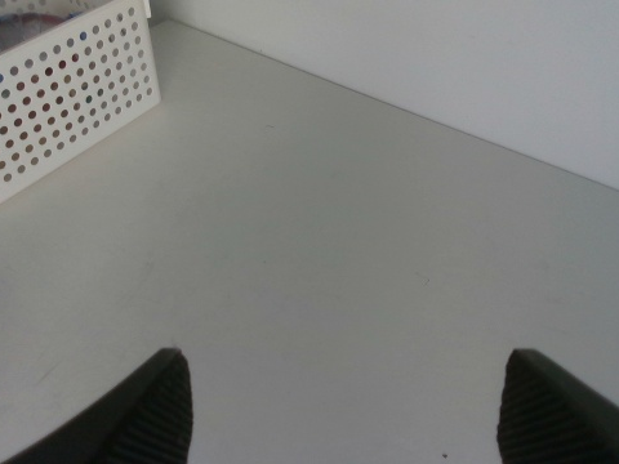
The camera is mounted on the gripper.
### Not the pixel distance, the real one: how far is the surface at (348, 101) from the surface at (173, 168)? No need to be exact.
About 23 cm

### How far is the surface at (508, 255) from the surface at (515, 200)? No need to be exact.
About 8 cm

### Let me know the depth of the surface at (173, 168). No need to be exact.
About 63 cm

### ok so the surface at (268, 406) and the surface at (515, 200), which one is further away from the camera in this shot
The surface at (515, 200)

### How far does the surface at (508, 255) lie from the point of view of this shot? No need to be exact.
About 54 cm

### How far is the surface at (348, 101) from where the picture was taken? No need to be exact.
About 72 cm

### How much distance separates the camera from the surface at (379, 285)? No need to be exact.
About 52 cm

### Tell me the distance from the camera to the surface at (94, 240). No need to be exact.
About 56 cm

